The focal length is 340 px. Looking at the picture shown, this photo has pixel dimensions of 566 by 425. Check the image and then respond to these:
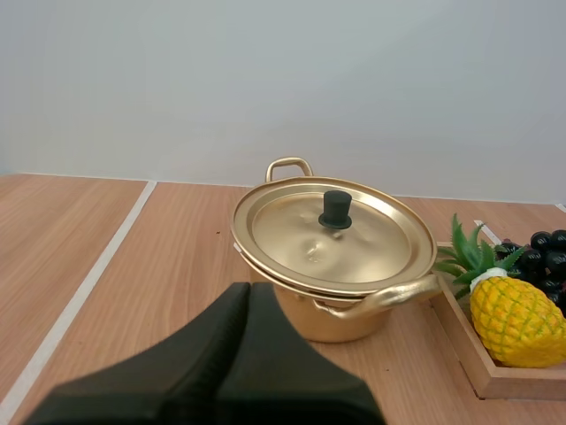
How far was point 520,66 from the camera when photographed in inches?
16.57

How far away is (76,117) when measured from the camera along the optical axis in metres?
0.435

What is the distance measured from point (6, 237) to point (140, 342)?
0.703 feet

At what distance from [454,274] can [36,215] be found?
451mm

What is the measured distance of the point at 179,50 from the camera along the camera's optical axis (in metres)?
0.397

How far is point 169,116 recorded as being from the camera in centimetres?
43.9

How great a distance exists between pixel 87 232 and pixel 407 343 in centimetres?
34.2

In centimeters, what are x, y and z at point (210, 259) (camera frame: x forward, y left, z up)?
(35.3, 8.0, -5.1)

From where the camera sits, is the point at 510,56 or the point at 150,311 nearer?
the point at 150,311

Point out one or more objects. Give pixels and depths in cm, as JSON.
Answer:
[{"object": "golden pot", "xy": [336, 266], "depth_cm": 24.7}, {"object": "black knob", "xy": [335, 209], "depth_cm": 27.6}, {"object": "yellow pineapple", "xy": [513, 310], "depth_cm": 23.9}]

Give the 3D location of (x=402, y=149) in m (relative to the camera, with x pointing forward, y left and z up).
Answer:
(0.475, -0.157, 0.085)

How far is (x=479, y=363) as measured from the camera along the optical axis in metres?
0.247

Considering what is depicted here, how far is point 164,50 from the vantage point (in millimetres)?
397

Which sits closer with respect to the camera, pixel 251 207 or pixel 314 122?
pixel 251 207

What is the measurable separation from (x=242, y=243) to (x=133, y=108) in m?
0.283

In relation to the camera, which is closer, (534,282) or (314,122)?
(534,282)

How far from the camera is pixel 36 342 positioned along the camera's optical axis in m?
0.253

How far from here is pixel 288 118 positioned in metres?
0.446
